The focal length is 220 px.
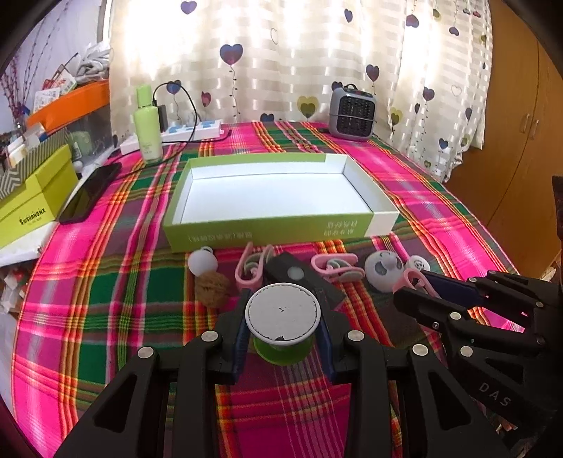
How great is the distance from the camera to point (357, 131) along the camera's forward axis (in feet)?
1.503

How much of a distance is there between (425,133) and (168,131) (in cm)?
98.0

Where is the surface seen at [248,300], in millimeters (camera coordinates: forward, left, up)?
(101, 16, -29)

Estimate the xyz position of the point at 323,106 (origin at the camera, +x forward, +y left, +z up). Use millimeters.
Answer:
(571, -129, 411)

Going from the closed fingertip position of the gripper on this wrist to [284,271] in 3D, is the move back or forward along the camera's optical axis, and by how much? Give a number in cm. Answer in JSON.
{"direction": "forward", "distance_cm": 3.6}

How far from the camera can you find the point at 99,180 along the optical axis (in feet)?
0.903

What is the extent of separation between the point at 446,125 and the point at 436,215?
28.60 inches

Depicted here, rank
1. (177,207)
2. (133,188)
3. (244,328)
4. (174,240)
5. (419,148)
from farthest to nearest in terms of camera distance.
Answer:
(419,148)
(133,188)
(177,207)
(174,240)
(244,328)

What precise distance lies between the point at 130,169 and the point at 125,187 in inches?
2.85

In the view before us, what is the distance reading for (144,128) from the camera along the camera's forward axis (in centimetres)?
29.3

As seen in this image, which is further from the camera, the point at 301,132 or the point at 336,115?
the point at 301,132

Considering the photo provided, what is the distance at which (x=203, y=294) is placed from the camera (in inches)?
5.89

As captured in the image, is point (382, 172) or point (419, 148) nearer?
point (382, 172)

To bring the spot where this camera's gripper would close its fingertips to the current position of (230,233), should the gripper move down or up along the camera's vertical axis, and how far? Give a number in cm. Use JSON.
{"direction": "up", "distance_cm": 4.0}

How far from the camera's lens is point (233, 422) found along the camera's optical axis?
99 millimetres

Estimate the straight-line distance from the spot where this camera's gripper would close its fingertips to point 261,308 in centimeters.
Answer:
3.8

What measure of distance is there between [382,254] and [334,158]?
186 millimetres

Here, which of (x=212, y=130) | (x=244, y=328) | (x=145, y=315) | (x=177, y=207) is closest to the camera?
(x=244, y=328)

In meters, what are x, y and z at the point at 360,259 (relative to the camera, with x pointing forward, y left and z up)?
(0.207, -0.080, -0.020)

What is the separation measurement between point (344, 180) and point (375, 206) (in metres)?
0.082

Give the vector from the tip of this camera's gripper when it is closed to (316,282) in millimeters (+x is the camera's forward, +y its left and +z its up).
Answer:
(29, -27, 3)

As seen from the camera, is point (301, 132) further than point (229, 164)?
Yes

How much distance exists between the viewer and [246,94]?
0.501 meters

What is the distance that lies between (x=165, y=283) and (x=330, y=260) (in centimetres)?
14.8

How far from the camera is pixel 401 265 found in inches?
7.19

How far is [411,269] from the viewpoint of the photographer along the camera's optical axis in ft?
0.434

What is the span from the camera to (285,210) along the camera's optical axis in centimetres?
25.2
